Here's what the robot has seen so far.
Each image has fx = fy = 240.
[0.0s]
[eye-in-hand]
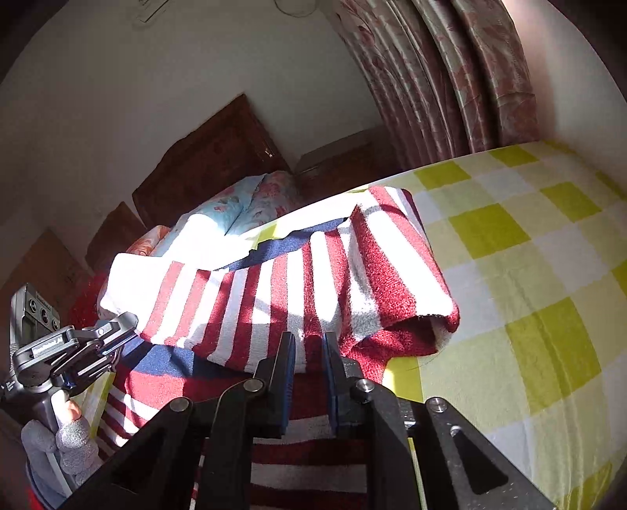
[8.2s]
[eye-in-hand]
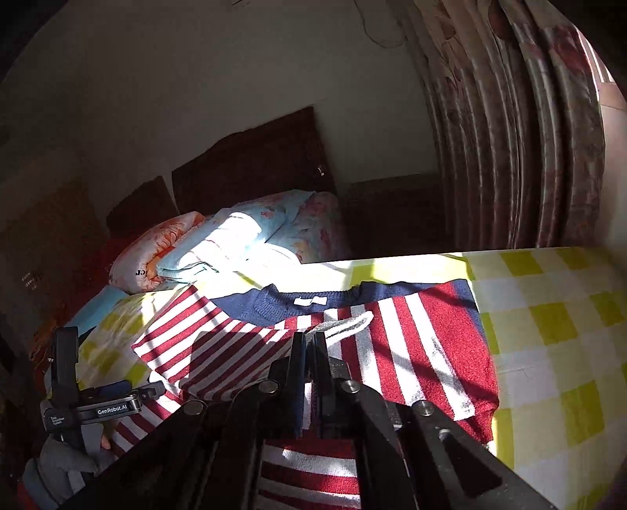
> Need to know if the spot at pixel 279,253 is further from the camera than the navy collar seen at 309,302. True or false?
True.
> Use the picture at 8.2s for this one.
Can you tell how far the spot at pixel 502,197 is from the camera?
0.505 m.
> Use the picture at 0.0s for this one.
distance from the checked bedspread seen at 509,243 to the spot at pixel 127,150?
2.424 m.
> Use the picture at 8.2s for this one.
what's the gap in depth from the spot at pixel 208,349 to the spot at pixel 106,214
2.282 m.
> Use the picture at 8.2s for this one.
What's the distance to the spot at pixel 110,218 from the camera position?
2.393 m.
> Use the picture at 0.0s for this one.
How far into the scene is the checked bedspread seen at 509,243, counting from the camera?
0.131 m.
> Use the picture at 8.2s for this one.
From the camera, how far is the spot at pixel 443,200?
1.222 m.
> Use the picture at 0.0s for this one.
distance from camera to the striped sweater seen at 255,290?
0.220 m.
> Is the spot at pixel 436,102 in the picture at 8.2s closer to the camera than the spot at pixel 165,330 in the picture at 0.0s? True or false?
False.
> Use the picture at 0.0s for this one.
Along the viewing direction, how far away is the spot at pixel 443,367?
0.110 m.
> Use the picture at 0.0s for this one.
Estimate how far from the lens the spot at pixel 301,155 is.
1.500 m.
